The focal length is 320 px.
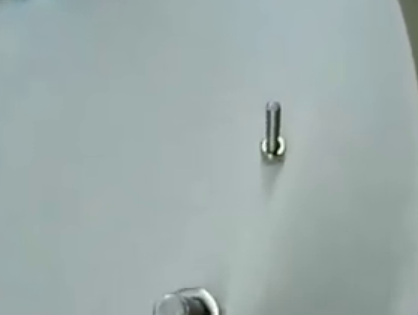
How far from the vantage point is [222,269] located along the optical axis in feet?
0.697

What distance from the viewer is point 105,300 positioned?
8.34 inches

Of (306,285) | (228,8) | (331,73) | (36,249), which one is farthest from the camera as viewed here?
(228,8)

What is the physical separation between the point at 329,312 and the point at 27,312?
0.794 ft

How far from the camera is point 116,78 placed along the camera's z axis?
0.328m

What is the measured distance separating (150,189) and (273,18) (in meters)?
0.244

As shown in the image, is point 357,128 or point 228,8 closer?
point 357,128

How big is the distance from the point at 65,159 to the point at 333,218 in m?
0.243

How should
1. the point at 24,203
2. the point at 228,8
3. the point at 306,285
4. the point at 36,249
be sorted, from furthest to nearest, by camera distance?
the point at 228,8 → the point at 24,203 → the point at 36,249 → the point at 306,285

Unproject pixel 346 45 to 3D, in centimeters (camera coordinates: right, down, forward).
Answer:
(14.6, -12.8, 30.9)

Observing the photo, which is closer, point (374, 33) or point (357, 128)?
point (357, 128)

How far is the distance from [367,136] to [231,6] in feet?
0.764

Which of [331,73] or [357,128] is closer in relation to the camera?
[357,128]

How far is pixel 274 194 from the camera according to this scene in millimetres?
235

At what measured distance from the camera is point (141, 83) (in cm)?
31.7

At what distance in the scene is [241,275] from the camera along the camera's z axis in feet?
0.683

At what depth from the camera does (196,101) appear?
292mm

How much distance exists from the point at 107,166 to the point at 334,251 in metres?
0.200

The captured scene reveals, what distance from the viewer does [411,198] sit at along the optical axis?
0.711ft

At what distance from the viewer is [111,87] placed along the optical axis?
1.057ft

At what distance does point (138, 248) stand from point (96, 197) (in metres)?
0.062

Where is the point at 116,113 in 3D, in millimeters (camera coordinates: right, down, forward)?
(-90, -46, 302)

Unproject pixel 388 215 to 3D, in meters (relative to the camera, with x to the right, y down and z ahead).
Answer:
(0.138, 0.039, 0.213)
